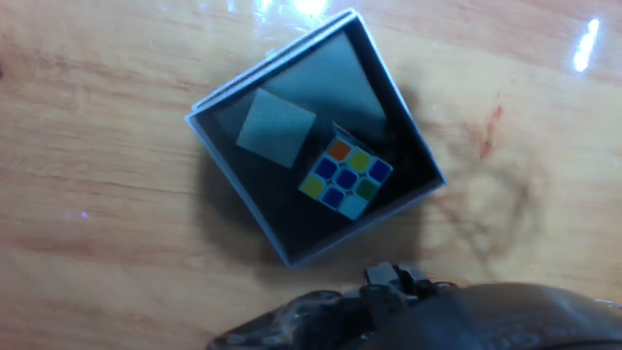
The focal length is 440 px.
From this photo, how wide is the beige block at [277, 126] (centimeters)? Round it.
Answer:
Around 5cm across.
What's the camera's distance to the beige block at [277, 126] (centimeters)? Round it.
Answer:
Estimated at 34cm.
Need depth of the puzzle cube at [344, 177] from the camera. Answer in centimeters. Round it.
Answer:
Looks like 35cm.
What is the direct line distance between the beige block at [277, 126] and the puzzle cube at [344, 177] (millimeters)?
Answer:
Approximately 67mm.
